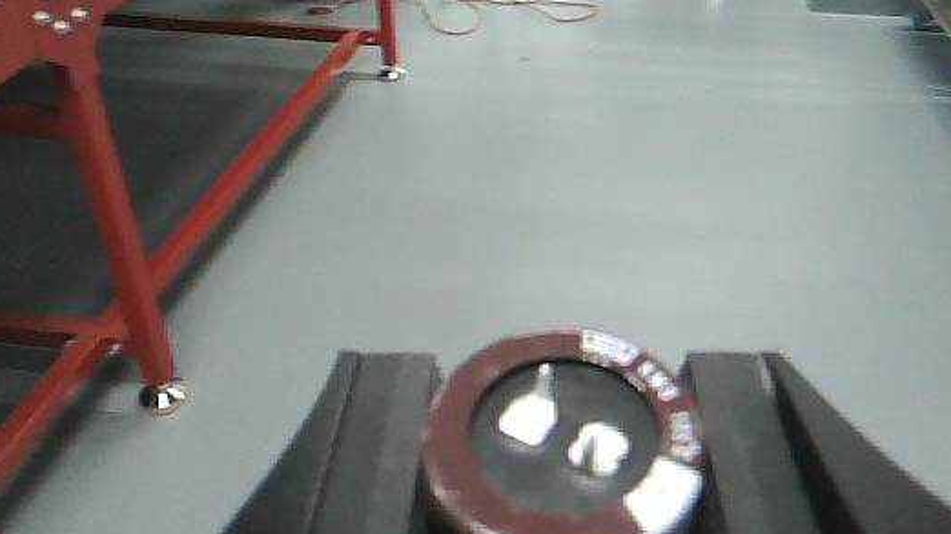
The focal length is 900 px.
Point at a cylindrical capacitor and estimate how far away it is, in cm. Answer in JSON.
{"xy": [562, 456], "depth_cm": 9.3}
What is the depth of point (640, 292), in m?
1.902
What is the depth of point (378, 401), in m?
0.105
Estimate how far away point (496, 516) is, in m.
0.087
